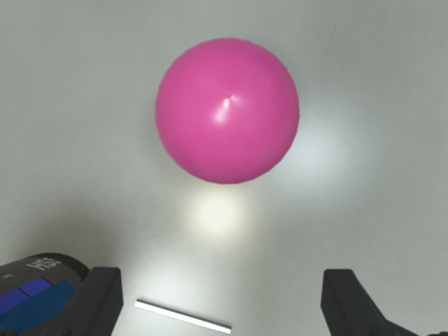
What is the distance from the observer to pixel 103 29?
209 millimetres

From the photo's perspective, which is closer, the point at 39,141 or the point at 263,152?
the point at 263,152

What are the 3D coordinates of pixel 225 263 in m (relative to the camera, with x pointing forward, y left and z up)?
(0.200, -0.001, -0.052)

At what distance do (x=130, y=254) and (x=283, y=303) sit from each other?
0.088 m

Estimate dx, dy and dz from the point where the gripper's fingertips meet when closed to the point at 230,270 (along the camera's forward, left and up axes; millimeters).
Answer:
(73, -4, -15)

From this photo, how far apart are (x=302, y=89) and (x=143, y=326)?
0.157 m

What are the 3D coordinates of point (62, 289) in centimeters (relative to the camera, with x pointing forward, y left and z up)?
(16.3, 7.2, -5.4)

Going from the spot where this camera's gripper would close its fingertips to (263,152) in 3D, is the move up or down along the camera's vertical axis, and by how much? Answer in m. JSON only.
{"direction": "up", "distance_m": 0.048}

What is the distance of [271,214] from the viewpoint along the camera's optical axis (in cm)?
20.2

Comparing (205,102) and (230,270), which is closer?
(205,102)

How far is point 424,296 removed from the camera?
7.83 inches

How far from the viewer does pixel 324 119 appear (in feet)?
0.673

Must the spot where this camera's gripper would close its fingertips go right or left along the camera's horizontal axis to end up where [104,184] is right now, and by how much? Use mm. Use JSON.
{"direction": "left", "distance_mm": 66}

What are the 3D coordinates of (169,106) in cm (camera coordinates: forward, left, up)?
(14.8, 2.2, 2.5)

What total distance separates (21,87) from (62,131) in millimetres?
34

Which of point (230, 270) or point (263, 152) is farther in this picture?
point (230, 270)

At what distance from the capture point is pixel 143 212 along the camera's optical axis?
7.96 inches

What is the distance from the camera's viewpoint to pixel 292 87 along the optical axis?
15.6 centimetres

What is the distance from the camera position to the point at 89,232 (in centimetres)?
20.1

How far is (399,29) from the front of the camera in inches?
8.21

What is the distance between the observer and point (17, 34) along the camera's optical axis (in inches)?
8.22

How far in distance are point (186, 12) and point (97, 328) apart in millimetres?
172

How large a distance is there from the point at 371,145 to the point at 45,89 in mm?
185

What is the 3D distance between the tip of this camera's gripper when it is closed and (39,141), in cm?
14.0

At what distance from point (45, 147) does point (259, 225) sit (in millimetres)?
126
